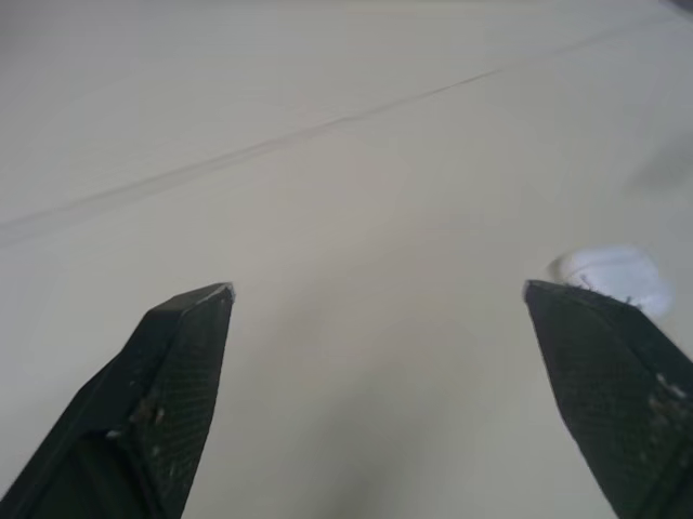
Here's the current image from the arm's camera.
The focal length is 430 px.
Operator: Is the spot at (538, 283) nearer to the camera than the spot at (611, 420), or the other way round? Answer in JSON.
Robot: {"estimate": "spot at (611, 420)"}
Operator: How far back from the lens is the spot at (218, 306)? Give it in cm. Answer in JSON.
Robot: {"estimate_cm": 8.9}
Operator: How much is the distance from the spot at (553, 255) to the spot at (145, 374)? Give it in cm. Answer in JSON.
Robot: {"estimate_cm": 20.8}
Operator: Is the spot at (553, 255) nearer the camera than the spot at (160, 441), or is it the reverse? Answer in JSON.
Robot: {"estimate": "spot at (160, 441)"}
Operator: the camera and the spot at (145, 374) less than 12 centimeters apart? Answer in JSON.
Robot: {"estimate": true}
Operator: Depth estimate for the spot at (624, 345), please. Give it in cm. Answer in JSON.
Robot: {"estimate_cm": 6.5}
